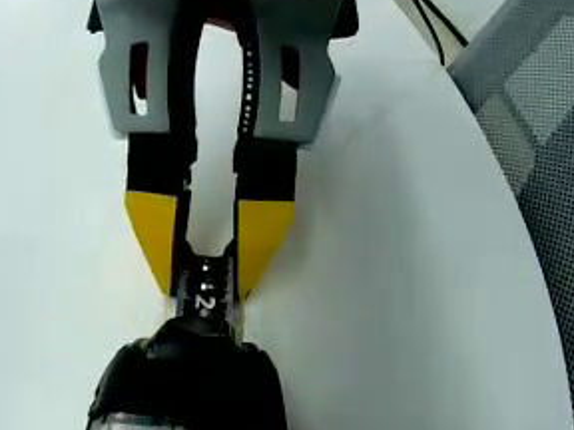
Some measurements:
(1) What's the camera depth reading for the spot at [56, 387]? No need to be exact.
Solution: 14 cm
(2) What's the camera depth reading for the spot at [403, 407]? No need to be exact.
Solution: 17 cm
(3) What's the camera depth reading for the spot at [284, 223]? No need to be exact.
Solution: 16 cm
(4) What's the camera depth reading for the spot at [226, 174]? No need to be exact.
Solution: 23 cm
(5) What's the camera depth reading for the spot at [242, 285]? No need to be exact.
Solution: 17 cm
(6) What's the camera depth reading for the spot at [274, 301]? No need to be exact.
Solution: 19 cm
